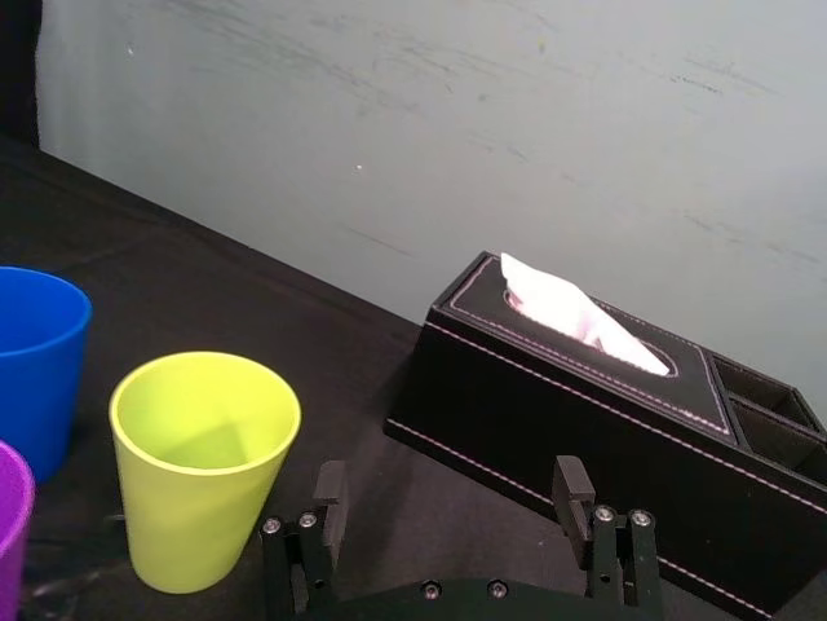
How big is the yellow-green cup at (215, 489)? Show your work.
Actual span ≈ 9.2 cm
Opposite edges: (195, 352), (228, 572)
Apparent span = √((228 - 195)² + (572 - 352)²) = 222 px
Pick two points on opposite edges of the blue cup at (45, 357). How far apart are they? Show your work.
Actual span ≈ 9.1 cm
Opposite edges: (45, 273), (45, 479)
Apparent span = 479 - 273 = 206 px
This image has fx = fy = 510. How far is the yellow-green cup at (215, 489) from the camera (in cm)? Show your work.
Distance = focal length · actual span / apparent span = 510 · 9.2 / 222 = 21.1 cm
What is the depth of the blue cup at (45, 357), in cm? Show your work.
Distance = focal length · actual span / apparent span = 510 · 9.1 / 206 = 22.5 cm
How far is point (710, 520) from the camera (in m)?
0.27
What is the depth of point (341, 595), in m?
0.22
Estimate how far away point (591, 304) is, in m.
0.32
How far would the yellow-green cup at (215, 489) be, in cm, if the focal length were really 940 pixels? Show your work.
Distance = focal length · actual span / apparent span = 940 · 9.2 / 222 = 39.0 cm
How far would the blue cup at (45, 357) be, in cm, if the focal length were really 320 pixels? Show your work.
Distance = focal length · actual span / apparent span = 320 · 9.1 / 206 = 14.1 cm
